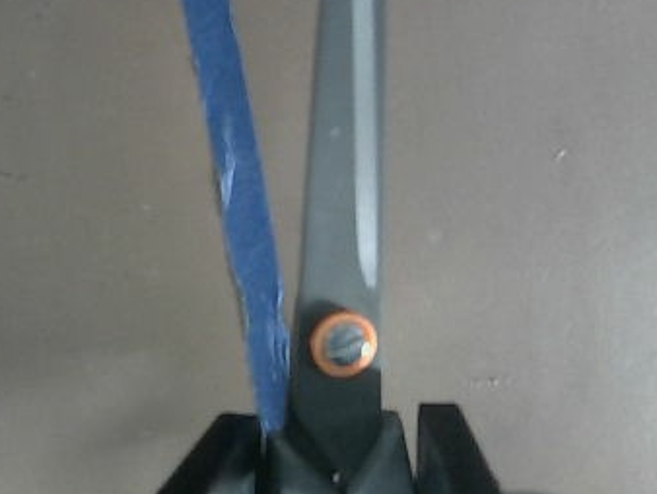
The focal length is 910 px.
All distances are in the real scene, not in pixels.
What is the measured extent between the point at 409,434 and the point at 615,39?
101 mm

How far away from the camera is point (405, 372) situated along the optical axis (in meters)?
0.217

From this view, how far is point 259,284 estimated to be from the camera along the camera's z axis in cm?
20.5

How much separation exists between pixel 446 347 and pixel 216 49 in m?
0.088

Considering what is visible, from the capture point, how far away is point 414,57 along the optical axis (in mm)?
195

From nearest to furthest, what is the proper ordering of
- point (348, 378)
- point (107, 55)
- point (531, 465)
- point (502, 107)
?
1. point (348, 378)
2. point (107, 55)
3. point (502, 107)
4. point (531, 465)

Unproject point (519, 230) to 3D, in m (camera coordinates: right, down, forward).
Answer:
(0.044, -0.004, 0.214)

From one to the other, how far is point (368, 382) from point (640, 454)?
0.413ft

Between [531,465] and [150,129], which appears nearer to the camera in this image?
[150,129]

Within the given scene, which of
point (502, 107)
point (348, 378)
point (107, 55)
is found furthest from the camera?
point (502, 107)

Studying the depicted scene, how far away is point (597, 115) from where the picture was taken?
0.209 m

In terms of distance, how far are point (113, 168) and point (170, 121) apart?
0.016 metres

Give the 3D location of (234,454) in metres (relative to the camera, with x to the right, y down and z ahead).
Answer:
(-0.014, 0.030, 0.133)

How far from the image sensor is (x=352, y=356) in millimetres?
142

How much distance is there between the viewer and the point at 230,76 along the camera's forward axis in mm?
189

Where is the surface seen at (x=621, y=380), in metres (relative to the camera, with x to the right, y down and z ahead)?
(0.072, 0.033, 0.232)

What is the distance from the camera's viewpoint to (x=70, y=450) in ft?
0.685

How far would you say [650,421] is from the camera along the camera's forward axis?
0.237 meters

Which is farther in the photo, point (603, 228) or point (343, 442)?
point (603, 228)

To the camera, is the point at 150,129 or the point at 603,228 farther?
the point at 603,228

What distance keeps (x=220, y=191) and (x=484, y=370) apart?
0.078 meters

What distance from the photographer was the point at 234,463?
0.132 m

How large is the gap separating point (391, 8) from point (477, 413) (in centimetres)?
9.8
